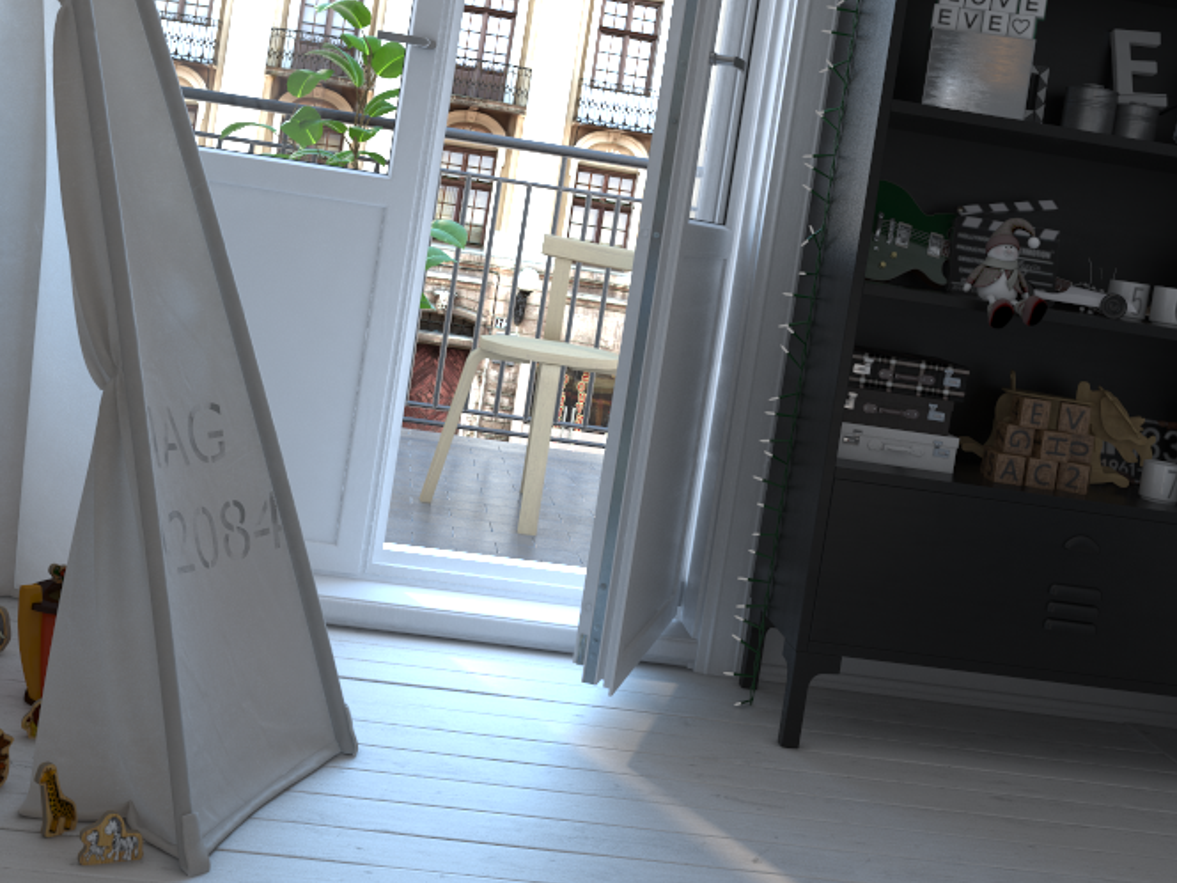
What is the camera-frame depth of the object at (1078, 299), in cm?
271.1
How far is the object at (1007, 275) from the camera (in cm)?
257.8
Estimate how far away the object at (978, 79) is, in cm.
267.6
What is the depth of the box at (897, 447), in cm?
275.8
